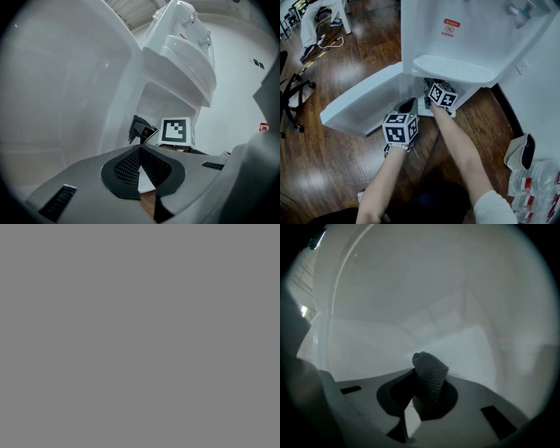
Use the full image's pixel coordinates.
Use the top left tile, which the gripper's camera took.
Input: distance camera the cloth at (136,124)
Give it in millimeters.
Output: 259 mm
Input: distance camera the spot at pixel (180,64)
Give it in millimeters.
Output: 97 mm
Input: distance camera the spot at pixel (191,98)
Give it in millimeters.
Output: 182 mm
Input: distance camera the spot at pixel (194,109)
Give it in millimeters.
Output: 215 mm
